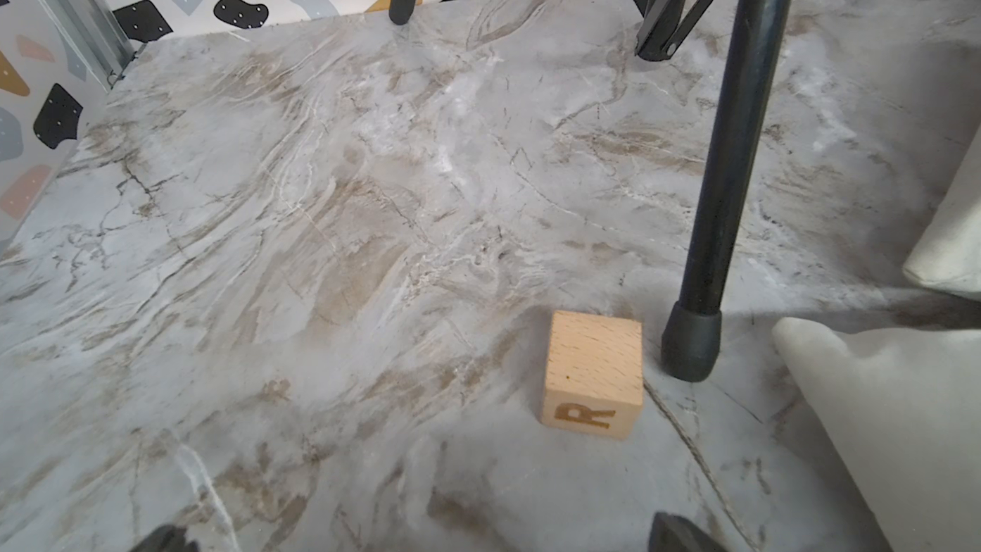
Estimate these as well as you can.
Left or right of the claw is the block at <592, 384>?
Right.
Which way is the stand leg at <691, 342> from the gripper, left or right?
Right.
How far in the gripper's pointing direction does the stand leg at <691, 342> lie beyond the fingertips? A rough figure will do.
Roughly 7 cm.
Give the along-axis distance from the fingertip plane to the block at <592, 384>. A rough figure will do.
Roughly 6 cm.
